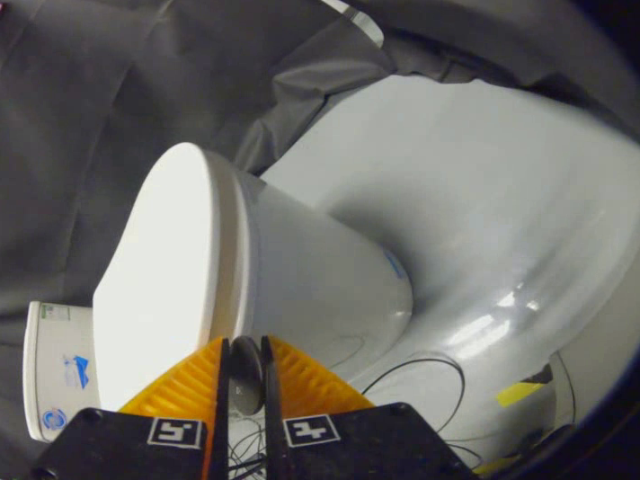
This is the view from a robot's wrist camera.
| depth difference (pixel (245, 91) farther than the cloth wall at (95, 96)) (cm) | 24.7 |
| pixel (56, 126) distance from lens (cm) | 49.2 |
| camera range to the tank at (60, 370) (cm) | 29.5 |
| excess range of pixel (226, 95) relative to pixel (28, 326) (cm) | 45.1 |
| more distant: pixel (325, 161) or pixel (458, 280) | pixel (325, 161) |
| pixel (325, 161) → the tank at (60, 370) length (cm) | 84.2 |
